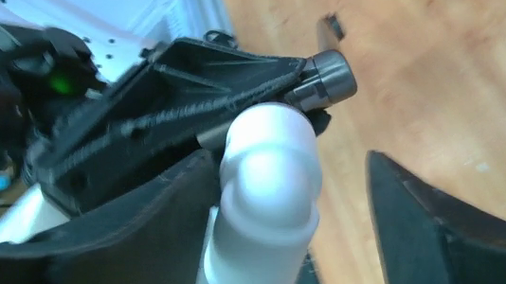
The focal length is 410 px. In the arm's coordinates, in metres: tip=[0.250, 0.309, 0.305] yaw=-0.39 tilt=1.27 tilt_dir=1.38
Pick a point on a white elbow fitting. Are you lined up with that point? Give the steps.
White elbow fitting: pixel (267, 219)
Going straight down, the gripper lands at: (279, 159)
Gap right in the picture ≈ 0.005 m, after correcting for the viewing angle (in raw pixels, the point is left of the landing spot)
Gap up in the picture ≈ -0.023 m
Picture right, in the arm's axes = (cos(yaw), sin(yaw)) = (cos(-0.39), sin(-0.39)) = (0.925, -0.380)
Picture up, in the arm's axes = (-sin(yaw), cos(yaw)) = (0.380, 0.925)
Move = gap right × picture right + gap up × picture up = 0.005 × (0.925, -0.380) + (-0.023) × (0.380, 0.925) = (-0.004, -0.023) m
New position = tip + move = (0.250, 0.309) + (-0.004, -0.023) = (0.246, 0.286) m
Distance to move = √((-0.004)² + (-0.023)²) = 0.023 m
Lined up (within 0.02 m)? 0.023 ≥ 0.02, so no
